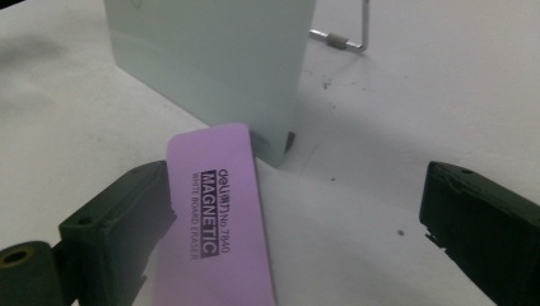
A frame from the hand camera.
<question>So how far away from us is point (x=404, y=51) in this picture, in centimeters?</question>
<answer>23.6 cm</answer>
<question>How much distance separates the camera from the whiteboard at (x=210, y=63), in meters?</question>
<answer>0.183 m</answer>
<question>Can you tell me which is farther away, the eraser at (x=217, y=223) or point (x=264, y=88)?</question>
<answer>point (x=264, y=88)</answer>
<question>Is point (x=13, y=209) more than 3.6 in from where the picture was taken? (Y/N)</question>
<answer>Y</answer>
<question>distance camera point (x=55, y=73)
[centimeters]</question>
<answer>28.0 cm</answer>
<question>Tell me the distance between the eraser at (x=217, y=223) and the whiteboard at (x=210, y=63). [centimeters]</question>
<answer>10.8 cm</answer>
